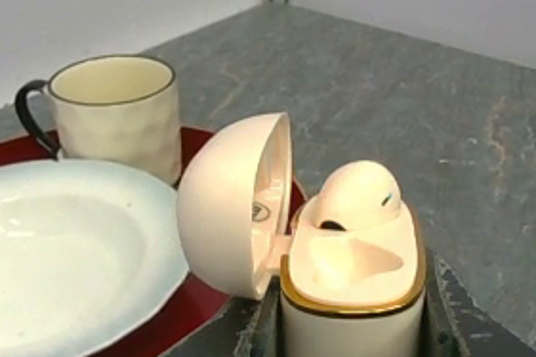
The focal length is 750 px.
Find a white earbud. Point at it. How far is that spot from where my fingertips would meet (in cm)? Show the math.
Where the fingertips would meet: at (359, 273), depth ~ 14.9 cm
White earbud: at (359, 195), depth ~ 13.1 cm
Forward = object depth - fingertip depth = 13.1 - 14.9 = -1.8 cm
Right of the fingertips ~ 0.0 cm
Down from the fingertips ~ -1.6 cm
Distance = sqrt(forward**2 + right**2 + down**2) = sqrt((-1.8)**2 + 0.0**2 + (-1.6)**2) = 2.4 cm
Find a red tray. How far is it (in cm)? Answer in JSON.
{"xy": [193, 304], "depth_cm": 46.3}
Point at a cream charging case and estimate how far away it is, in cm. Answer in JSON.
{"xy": [350, 281], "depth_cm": 11.4}
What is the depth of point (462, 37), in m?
0.87
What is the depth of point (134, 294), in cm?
42.4
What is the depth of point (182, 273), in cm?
42.5
